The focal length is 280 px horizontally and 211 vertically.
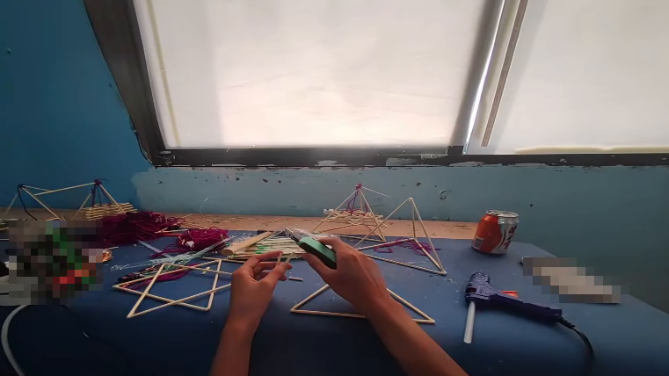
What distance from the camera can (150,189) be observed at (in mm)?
961

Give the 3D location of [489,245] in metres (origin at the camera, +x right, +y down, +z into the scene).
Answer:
(0.320, 0.163, 0.619)

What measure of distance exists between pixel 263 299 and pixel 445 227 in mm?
650

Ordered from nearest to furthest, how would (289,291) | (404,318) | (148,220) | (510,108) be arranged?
(404,318) < (289,291) < (148,220) < (510,108)

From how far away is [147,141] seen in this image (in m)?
0.899

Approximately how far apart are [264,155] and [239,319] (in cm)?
71.9

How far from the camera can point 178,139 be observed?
900 mm

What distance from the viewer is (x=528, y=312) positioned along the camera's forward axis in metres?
0.381

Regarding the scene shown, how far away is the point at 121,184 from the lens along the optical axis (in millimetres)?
969

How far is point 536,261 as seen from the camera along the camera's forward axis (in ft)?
1.962

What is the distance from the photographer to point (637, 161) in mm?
936

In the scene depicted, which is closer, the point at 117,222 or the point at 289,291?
the point at 289,291

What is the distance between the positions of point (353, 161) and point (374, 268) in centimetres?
59.9

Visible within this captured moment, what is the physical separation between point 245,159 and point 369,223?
1.647 feet

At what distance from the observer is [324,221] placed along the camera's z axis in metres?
0.738

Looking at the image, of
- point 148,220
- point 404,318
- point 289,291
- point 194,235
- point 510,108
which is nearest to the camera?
point 404,318

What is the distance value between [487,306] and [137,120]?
1115 millimetres

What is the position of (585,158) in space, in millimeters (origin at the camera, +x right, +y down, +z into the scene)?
(696, -97, 927)

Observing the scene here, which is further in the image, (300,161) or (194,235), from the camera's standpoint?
(300,161)

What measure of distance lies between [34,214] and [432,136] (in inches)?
49.35

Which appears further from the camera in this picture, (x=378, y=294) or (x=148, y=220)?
(x=148, y=220)

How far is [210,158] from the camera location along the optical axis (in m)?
0.926

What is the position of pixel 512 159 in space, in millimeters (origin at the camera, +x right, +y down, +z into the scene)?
(509, -102, 931)
